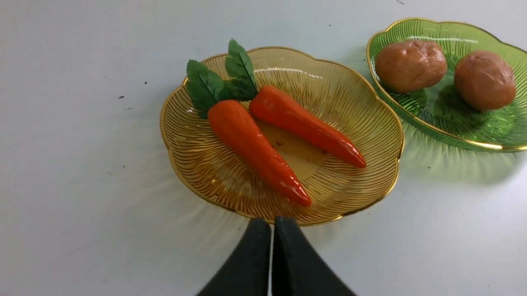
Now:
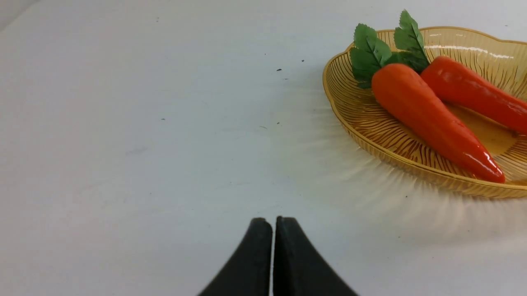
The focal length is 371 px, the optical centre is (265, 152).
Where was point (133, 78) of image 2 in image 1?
out of view
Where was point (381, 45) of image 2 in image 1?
[213, 77]
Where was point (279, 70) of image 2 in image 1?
[121, 97]
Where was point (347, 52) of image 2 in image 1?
[184, 86]
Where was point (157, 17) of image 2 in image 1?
out of view
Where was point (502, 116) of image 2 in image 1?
[313, 140]
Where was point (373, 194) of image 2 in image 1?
[211, 232]
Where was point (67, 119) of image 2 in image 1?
out of view
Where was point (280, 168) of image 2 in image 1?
[127, 221]
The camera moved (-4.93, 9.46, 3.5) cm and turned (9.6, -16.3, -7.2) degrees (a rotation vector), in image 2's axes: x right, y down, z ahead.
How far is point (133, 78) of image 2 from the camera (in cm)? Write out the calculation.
Same point in image 1: out of view, so can't triangulate
Depth ~ 41.4 cm
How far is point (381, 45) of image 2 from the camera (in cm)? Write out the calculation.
Same point in image 1: (213, 77)
Lens distortion: small
With the camera's turn undone = (213, 77) rotated by (-9.6, 16.3, 7.2) degrees = (325, 141)
Shift in y = 141 - 45 = 96 px
Pixels from centre = 141 - 152 = -11 px
Depth = (focal length * move down - pixels from centre * move ahead) / shift = (371 * 9.46 - (-11) * 3.5) / 96 = (3509.66 - (-38.5)) / 96 = 3548.16 / 96 = 37.0 cm
